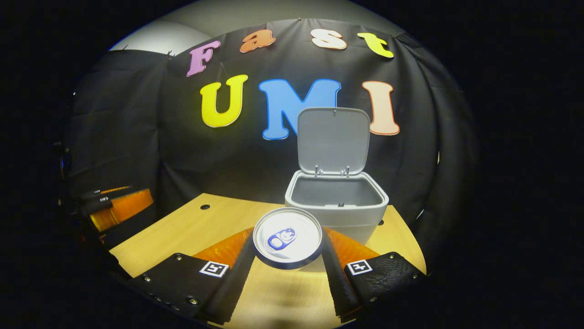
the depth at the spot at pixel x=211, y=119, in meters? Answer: 0.609 m
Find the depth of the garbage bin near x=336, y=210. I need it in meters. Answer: 0.211 m
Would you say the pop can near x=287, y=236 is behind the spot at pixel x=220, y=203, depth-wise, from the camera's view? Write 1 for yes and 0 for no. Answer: 0
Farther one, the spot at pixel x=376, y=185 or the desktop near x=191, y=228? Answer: The desktop near x=191, y=228
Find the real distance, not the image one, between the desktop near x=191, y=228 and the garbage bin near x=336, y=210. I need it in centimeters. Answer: 57.8 cm
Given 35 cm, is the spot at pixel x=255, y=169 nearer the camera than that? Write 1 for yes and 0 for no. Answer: 0
